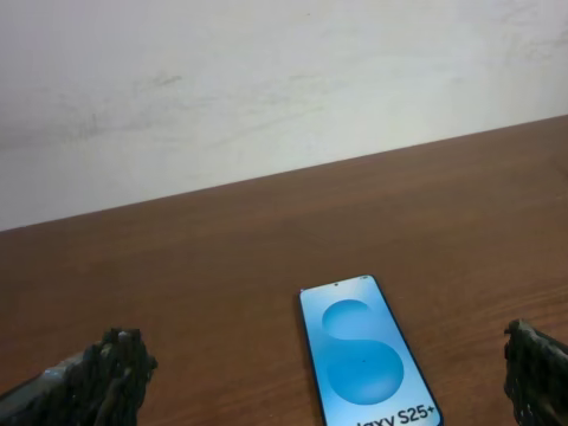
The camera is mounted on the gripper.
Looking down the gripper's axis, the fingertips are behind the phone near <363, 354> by 14.7 cm.
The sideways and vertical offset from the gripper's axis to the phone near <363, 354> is 2.7 cm right and 15.4 cm down.
